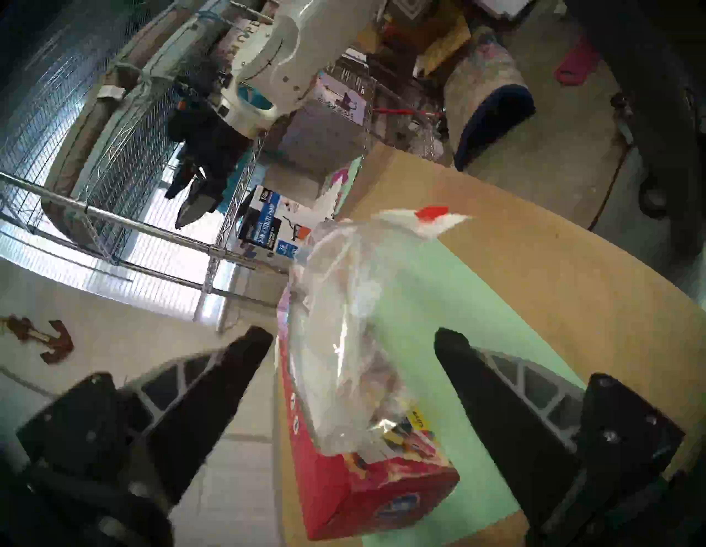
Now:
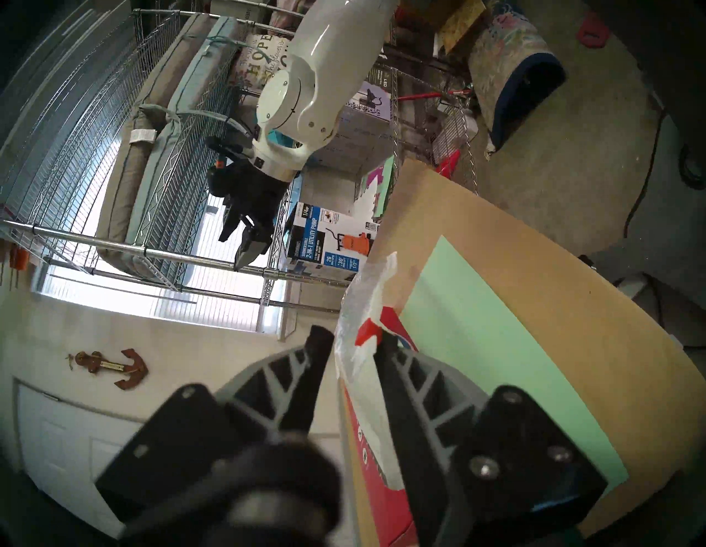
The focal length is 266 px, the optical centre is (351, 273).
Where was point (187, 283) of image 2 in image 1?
[126, 256]
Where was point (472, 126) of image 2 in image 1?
[438, 149]
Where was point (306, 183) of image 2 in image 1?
[268, 176]
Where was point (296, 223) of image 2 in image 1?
[252, 205]
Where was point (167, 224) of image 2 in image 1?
[115, 187]
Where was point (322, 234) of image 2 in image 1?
[278, 221]
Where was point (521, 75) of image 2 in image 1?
[492, 103]
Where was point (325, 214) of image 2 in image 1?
[284, 202]
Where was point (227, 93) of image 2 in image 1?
[203, 71]
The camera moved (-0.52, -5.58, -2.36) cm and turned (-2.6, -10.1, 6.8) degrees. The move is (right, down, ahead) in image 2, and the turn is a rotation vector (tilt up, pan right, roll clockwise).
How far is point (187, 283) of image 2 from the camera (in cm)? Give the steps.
Same point in image 1: (126, 256)
Lens distortion: too large to triangulate
Estimated depth ≈ 117.1 cm
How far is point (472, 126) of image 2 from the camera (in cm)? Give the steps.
Same point in image 1: (438, 149)
Lens distortion: too large to triangulate
Estimated depth ≈ 148.1 cm
